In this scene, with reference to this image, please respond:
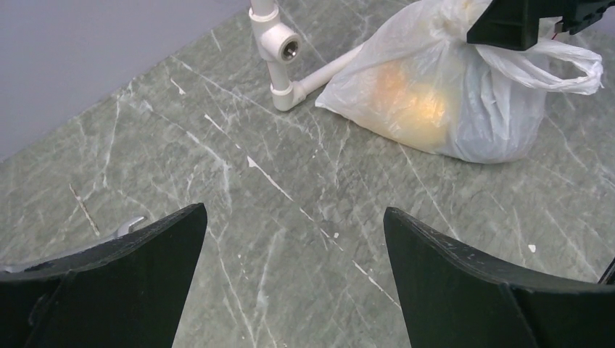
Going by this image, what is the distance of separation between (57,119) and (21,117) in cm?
4.4

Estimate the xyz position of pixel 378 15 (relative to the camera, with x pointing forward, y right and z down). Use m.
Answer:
(0.590, 0.137, -0.304)

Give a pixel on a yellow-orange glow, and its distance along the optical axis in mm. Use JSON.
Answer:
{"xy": [406, 98], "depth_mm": 419}

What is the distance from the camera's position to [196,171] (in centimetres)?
46.3

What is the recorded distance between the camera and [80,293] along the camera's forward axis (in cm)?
6.8

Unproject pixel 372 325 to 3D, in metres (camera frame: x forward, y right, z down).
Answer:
(0.360, 0.076, 0.173)

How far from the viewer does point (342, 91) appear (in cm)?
43.1

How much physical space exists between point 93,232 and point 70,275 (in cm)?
44.0

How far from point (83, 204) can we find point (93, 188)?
0.027m

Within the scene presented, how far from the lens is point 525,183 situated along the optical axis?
16.71 inches

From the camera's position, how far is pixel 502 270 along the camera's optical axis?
0.075 metres

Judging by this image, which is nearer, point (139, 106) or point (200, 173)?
point (200, 173)

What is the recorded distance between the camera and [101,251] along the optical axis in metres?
0.089

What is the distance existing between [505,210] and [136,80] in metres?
0.621

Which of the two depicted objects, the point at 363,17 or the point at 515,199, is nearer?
the point at 515,199

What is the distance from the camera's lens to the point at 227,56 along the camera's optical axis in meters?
0.564

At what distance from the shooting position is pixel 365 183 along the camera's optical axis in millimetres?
439

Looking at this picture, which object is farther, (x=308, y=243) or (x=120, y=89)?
(x=120, y=89)
